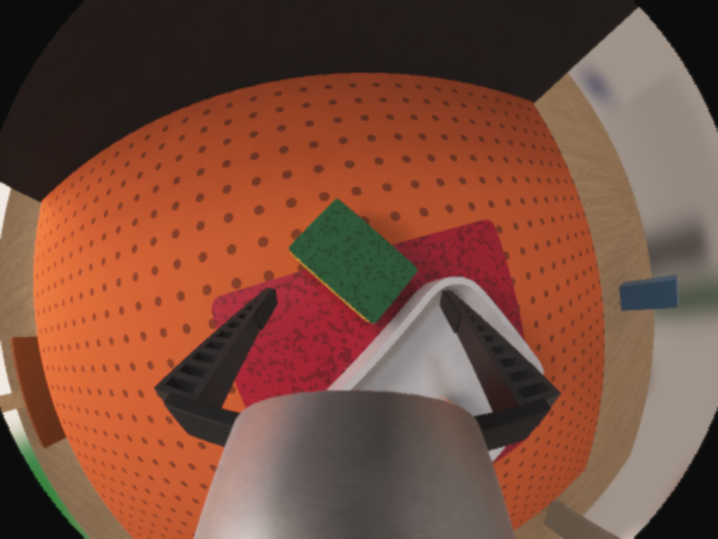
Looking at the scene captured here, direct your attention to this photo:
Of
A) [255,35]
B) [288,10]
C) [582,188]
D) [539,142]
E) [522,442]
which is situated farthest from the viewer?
[582,188]

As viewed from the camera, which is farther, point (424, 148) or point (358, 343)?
point (424, 148)

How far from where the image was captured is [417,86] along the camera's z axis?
324mm

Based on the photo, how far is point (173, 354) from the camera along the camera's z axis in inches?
8.62

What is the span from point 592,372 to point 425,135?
1.989 feet

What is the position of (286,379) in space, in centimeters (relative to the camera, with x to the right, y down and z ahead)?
(-8.0, 12.3, 23.9)

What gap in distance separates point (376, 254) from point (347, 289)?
0.045 m

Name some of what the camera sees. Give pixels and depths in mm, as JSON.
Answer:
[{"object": "sponge", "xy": [354, 260], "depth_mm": 229}]

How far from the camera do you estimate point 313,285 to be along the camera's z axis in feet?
0.843

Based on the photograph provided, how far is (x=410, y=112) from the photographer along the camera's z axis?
31.1 cm

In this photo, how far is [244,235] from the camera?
0.828 feet

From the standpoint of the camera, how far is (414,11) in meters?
0.189

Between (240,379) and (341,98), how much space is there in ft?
1.323

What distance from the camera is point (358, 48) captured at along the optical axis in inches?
10.07

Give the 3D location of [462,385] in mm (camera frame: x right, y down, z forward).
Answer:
(133, 149, 264)

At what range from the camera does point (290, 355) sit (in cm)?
24.3

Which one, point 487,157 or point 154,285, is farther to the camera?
point 487,157

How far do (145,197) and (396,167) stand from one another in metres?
0.361
